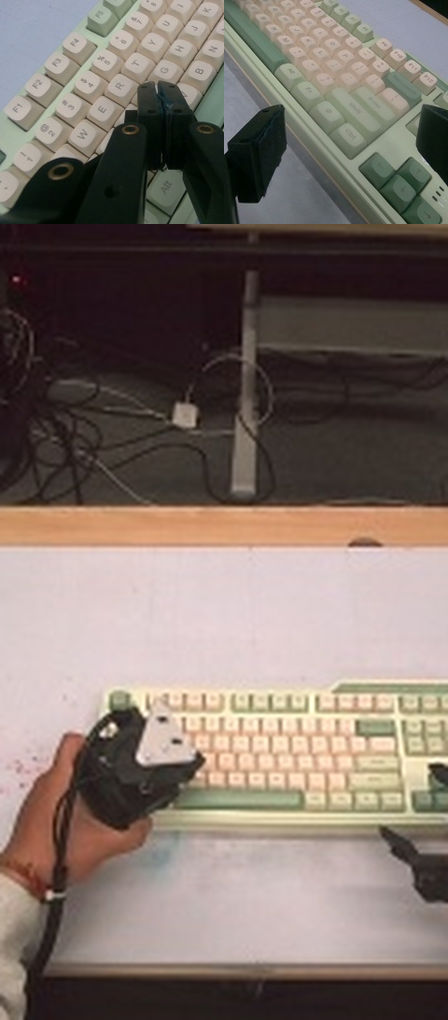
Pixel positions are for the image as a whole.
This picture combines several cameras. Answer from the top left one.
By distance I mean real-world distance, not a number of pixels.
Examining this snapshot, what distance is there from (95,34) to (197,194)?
131 mm

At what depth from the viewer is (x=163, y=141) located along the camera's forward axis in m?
0.09

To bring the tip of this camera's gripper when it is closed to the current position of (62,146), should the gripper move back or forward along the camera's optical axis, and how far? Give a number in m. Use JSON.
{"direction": "forward", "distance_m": 0.021}

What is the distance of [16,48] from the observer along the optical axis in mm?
224

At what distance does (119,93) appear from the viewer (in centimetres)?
12.7

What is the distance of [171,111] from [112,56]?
0.232 feet

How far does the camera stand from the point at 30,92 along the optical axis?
0.14 metres

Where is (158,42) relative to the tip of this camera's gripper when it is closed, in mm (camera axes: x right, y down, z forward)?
(9, -43, 28)

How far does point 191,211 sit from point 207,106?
2.25 inches

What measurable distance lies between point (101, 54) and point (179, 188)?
0.316ft

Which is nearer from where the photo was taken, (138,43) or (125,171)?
(125,171)

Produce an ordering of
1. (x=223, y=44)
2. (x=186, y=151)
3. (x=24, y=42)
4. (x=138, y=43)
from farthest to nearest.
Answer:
(x=24, y=42) → (x=138, y=43) → (x=223, y=44) → (x=186, y=151)

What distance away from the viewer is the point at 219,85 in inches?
4.39

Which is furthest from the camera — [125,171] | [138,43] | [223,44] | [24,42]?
[24,42]

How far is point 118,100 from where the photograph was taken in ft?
0.42

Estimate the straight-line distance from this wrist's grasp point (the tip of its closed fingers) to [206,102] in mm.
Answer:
33

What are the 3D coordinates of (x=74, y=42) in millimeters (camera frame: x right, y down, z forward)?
(-25, -48, 146)

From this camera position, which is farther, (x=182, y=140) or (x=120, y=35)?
(x=120, y=35)

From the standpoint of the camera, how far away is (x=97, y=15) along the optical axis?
15.0 centimetres

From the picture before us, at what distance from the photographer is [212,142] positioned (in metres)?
0.07

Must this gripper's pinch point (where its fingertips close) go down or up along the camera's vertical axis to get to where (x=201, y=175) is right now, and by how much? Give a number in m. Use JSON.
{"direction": "down", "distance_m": 0.028}

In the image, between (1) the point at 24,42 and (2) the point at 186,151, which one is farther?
(1) the point at 24,42

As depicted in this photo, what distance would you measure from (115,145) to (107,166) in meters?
0.01

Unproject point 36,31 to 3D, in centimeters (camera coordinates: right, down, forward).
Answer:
(-7.6, -8.4, 22.5)

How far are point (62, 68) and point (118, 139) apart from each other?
8.6 cm

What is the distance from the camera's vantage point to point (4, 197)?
4.77 inches

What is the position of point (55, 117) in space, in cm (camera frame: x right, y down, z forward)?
(-3.5, 0.3, 13.5)
